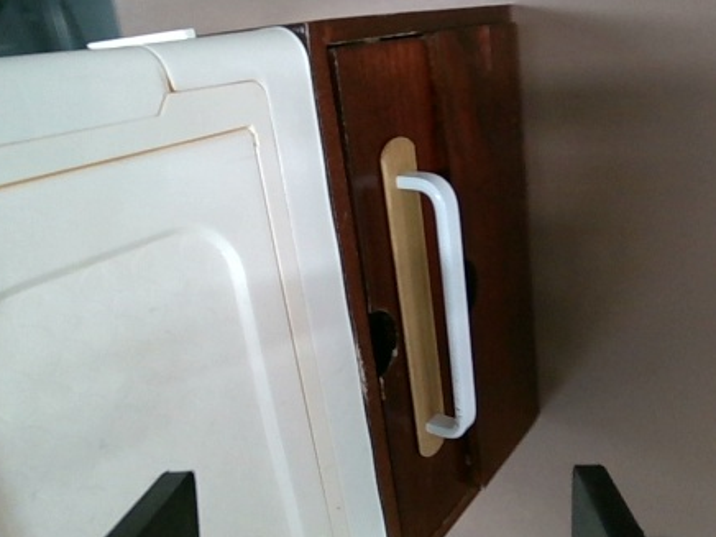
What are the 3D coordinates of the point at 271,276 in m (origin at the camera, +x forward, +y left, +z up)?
(0.301, 0.039, -0.003)

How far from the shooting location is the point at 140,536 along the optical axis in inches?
4.87

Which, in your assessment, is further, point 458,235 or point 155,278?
point 458,235

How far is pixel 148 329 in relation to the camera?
0.850ft

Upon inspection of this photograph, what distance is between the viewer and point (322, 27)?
30.0 centimetres

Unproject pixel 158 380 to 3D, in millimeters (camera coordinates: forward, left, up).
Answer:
(266, 79, -44)

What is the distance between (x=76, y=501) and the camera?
9.71 inches

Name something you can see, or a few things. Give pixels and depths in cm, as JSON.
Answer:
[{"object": "cabinet", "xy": [112, 332], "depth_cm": 24.7}]

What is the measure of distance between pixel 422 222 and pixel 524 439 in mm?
299

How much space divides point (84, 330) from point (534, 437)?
0.437m

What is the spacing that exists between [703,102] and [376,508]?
0.323m

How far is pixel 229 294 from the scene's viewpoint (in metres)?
0.285

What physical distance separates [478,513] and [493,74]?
0.451 m

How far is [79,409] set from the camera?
24.3 cm

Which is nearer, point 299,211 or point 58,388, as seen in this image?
point 58,388

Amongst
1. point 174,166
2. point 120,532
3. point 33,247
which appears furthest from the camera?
point 174,166

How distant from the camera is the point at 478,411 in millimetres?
461

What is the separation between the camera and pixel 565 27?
1.354 ft
